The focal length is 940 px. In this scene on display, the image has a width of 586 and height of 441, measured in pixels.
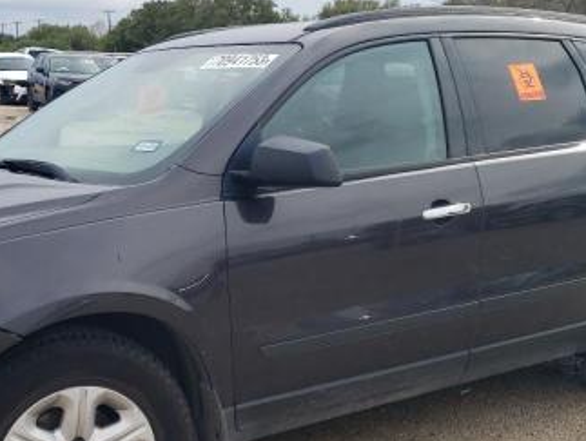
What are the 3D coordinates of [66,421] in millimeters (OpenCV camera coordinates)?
(-665, 591, 2688)

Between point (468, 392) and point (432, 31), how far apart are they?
1.83m

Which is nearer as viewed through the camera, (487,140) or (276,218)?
(276,218)

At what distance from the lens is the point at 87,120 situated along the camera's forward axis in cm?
376

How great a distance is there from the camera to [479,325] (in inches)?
147

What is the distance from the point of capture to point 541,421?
433 centimetres

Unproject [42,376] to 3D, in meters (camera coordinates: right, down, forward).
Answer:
(-0.71, 0.44, 2.61)

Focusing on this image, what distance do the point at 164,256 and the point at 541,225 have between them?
1.72 meters

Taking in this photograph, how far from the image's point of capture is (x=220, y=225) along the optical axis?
3.01m

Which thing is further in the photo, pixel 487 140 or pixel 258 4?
pixel 258 4

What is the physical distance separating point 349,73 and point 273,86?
1.18ft

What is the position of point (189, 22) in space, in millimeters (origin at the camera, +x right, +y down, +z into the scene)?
(-7641, -14484, 69834)

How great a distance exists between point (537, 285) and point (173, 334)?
66.4 inches

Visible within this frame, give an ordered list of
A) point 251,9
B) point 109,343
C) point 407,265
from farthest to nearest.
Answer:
point 251,9 > point 407,265 > point 109,343

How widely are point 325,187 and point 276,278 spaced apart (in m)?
0.34

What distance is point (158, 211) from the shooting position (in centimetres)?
293

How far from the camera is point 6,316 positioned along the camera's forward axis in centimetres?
254

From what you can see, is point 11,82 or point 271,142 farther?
point 11,82

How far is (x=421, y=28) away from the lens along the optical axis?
379 cm

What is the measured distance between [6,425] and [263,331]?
92 centimetres

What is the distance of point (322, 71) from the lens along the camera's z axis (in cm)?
344

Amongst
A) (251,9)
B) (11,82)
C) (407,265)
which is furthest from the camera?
(251,9)

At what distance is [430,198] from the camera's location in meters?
3.53
